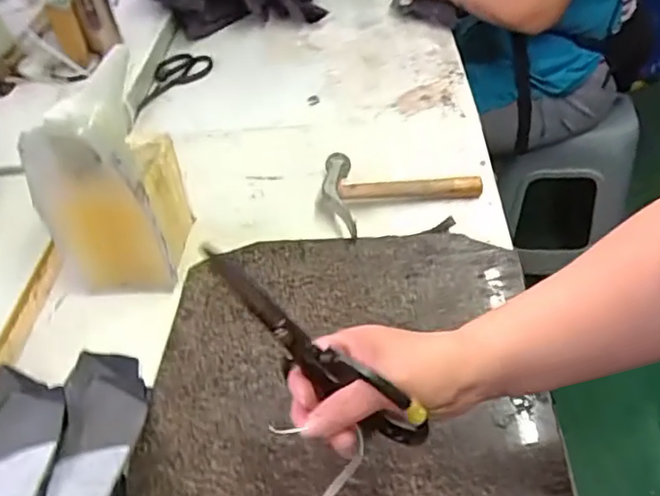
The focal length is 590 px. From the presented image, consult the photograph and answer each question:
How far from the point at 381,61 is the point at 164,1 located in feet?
1.681

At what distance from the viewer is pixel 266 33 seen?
1.177m

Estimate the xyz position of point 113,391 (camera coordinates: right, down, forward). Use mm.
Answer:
(-196, 129, 529)

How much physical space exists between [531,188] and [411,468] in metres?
0.987

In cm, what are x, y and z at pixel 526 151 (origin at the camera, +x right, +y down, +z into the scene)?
(41.2, -20.1, 122.5)

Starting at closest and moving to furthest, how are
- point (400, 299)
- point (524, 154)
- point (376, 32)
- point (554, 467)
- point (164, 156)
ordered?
point (554, 467) → point (400, 299) → point (164, 156) → point (376, 32) → point (524, 154)

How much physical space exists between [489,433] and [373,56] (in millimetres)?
740

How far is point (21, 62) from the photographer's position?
1043 mm

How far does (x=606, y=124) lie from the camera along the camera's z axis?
1226 millimetres

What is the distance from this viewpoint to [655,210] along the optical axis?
1.218 feet

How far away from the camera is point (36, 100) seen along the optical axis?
1.044m

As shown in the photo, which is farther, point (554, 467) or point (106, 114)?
point (106, 114)

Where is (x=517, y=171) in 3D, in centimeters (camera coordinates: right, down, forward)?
(40.2, -16.3, 125.2)

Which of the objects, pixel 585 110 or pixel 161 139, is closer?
pixel 161 139

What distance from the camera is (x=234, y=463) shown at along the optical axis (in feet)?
1.535

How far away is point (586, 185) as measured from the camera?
4.353 ft

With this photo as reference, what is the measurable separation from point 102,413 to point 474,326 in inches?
12.87

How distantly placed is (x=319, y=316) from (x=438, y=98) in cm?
49.9

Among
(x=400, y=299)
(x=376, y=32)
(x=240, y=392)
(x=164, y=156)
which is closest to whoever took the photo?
(x=240, y=392)

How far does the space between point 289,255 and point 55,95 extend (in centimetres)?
66.1

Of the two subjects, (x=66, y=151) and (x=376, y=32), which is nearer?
(x=66, y=151)

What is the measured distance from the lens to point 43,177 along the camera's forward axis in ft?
1.809

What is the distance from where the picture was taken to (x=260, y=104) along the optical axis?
101.3 cm
